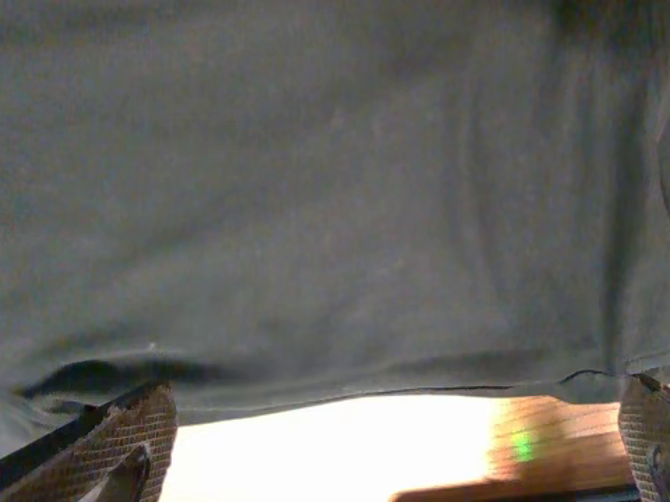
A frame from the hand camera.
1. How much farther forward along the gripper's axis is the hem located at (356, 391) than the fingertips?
5.3 in
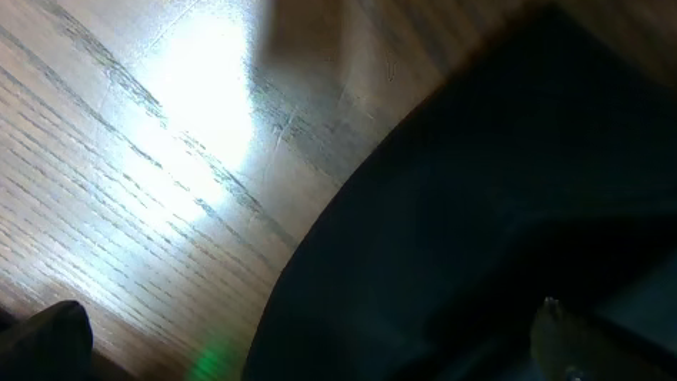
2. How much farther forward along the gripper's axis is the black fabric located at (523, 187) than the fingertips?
2.7 in
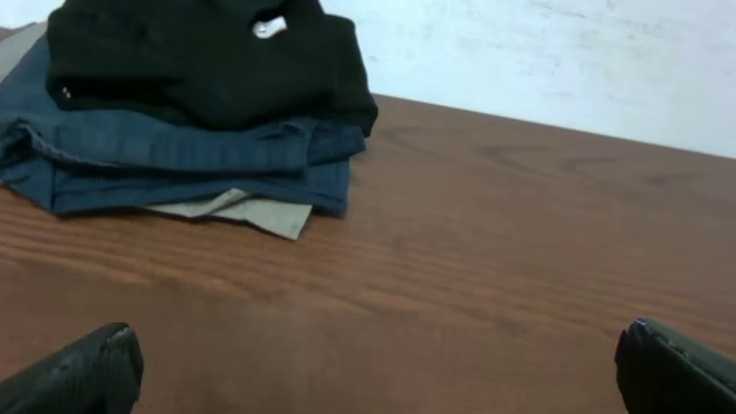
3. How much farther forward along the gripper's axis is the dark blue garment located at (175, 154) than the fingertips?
8.9 in
